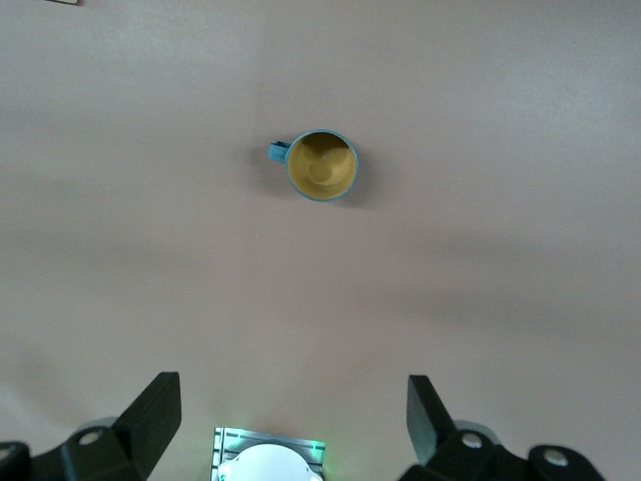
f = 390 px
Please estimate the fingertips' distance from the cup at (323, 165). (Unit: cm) Approx. 40.5cm.
